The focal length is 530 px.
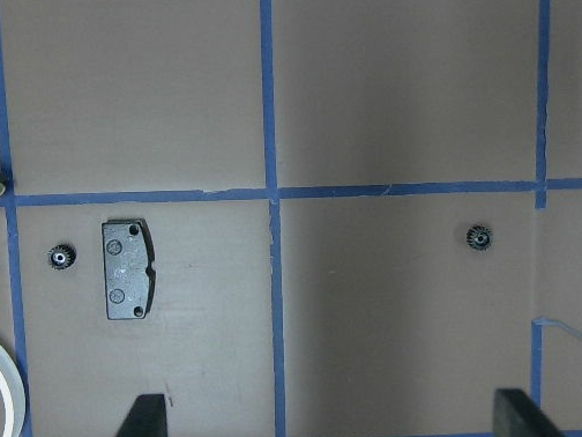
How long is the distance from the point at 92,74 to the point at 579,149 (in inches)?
15.09

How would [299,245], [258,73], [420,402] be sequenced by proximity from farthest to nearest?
[420,402], [299,245], [258,73]

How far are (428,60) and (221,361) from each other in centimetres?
29.6

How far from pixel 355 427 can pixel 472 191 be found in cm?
22.6

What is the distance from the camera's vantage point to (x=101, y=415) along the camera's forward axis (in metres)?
0.47

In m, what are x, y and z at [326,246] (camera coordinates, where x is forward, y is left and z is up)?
(0.435, -0.029, -0.023)

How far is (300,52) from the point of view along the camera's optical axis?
40.4cm

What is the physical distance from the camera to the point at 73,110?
1.350 feet

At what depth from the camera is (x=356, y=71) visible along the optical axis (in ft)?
1.34

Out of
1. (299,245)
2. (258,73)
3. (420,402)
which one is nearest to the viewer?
(258,73)

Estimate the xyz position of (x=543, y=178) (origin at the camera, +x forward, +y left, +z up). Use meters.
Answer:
(0.425, -0.201, 0.032)

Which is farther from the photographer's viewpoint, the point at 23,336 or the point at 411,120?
the point at 23,336

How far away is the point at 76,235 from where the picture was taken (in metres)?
0.43

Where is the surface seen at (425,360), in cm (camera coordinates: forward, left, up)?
(45.7, -11.4, -12.0)

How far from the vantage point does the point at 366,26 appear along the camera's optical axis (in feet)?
1.31

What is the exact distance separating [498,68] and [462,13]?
0.05 meters

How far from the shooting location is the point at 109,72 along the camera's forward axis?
0.41m

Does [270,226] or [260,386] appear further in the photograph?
[260,386]

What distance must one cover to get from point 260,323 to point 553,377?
25.6cm

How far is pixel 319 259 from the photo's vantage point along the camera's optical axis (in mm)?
438

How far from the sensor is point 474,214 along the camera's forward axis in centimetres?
43.1

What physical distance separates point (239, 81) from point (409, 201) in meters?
0.16
